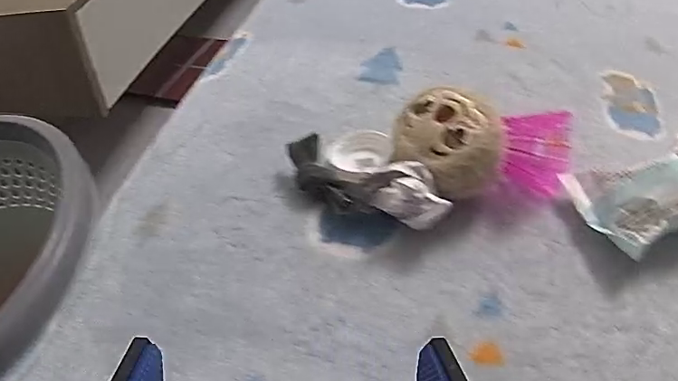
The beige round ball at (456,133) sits 29.5 centimeters from the camera.
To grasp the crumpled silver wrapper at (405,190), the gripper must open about 3.0 centimeters.
